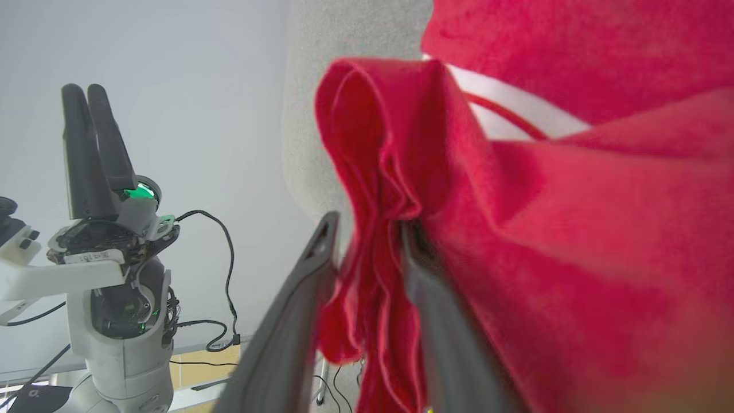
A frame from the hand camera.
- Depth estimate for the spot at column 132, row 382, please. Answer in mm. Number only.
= 241
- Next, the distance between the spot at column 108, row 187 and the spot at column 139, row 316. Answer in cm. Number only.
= 10.6
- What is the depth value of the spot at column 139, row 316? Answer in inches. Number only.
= 8.4
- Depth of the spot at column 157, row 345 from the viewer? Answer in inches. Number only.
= 9.3
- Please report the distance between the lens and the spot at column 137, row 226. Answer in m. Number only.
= 0.200
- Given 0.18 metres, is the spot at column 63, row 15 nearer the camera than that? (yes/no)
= No
